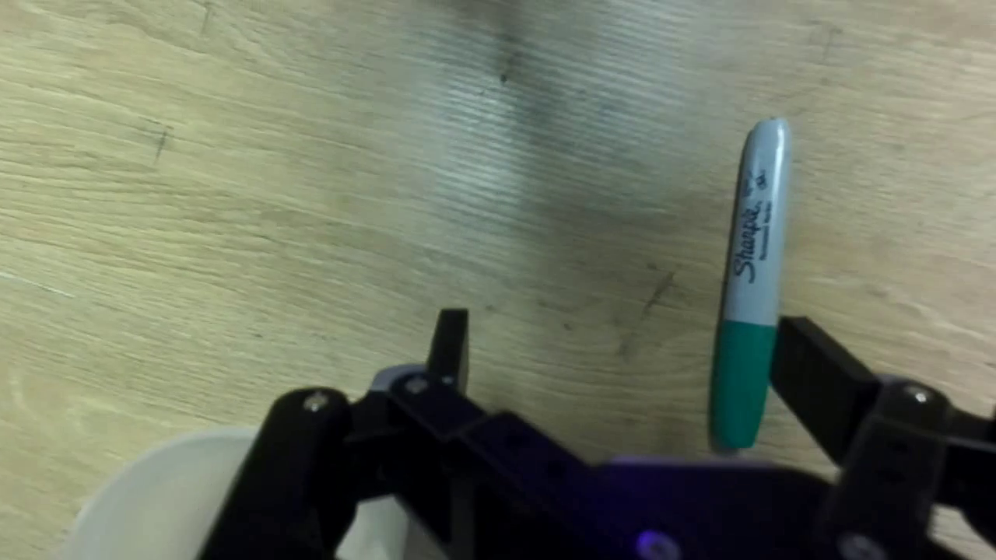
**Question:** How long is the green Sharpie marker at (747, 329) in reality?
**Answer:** 137 millimeters

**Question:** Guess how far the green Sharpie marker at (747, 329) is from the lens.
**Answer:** 229 millimeters

